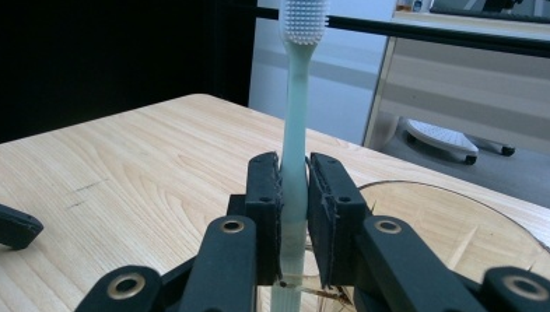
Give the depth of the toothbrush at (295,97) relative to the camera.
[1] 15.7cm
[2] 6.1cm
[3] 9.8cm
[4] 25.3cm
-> [3] 9.8cm
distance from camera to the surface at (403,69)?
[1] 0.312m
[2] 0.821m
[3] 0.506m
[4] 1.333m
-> [4] 1.333m
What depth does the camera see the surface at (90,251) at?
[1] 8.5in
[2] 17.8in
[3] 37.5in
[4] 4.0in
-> [1] 8.5in
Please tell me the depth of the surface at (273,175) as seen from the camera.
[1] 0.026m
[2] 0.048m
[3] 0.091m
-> [3] 0.091m
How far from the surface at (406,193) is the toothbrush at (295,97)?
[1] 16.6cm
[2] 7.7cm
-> [2] 7.7cm
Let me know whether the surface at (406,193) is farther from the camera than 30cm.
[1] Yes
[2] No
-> [2] No
